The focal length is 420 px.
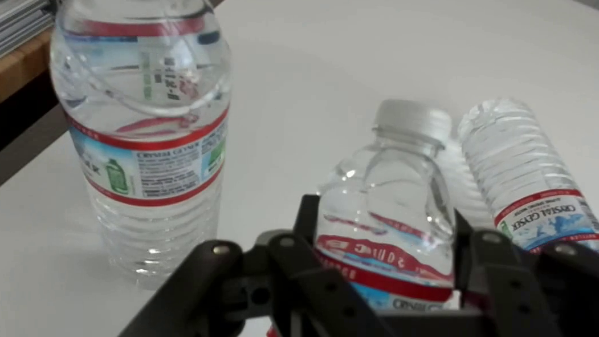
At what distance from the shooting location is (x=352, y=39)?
0.474 metres

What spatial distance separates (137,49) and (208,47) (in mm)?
25

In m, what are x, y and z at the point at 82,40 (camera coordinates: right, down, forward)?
(-0.069, -0.041, 0.132)

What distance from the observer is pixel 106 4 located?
5.06 inches

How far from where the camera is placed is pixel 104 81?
0.446 feet

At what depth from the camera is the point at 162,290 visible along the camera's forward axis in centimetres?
10.1

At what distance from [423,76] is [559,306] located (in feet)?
1.224

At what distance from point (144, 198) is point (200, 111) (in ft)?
0.162

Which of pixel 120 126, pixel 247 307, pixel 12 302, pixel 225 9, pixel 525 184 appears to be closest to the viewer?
pixel 247 307

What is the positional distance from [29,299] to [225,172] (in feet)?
0.479

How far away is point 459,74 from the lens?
0.473 metres

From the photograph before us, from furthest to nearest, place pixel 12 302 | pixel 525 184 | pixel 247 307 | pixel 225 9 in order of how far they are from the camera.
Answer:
pixel 225 9, pixel 525 184, pixel 12 302, pixel 247 307

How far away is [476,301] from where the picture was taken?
0.344 feet

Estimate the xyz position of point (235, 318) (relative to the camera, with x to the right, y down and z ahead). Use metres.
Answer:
(-0.018, 0.042, 0.116)

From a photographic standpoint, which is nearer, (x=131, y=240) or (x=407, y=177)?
(x=407, y=177)

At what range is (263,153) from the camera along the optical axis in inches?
13.30

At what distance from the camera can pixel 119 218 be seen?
7.45 inches

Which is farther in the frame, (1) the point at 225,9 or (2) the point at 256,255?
(1) the point at 225,9

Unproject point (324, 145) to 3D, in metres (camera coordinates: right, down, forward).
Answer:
(0.021, -0.020, 0.359)

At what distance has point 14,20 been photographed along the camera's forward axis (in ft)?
1.307

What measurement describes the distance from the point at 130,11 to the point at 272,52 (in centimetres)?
30.6

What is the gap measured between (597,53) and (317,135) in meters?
0.469

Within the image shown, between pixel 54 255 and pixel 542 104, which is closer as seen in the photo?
pixel 54 255
